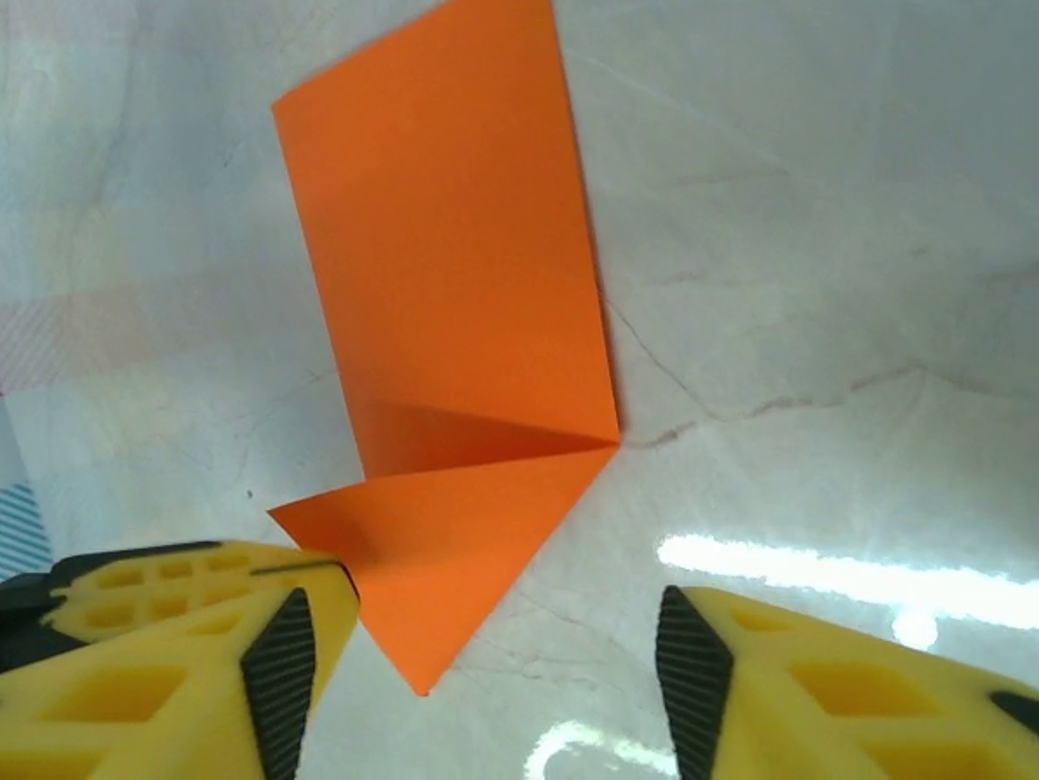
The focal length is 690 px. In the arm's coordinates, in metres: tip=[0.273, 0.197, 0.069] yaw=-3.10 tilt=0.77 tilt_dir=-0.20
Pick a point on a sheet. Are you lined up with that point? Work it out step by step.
Sheet: pixel (449, 277)
Where the gripper would land if it went straight down: (694, 474)
Error right in the picture ≈ -0.063 m
Error up in the picture ≈ 0.033 m
Picture right, in the arm's axes = (cos(yaw), sin(yaw)) = (cos(-3.10), sin(-3.10)) = (-0.999, -0.042)
Picture up, in the arm's axes = (-sin(yaw), cos(yaw)) = (0.042, -0.999)
Move = error right × picture right + error up × picture up = -0.063 × (-0.999, -0.042) + 0.033 × (0.042, -0.999) = (0.064, -0.030) m
Goal = tip + move = (0.273, 0.197) + (0.064, -0.030) = (0.337, 0.167) m
Length of the move = √(0.064² + (-0.030)²) = 0.071 m
Lined up (within 0.02 m)? 0.071 ≥ 0.02, so no
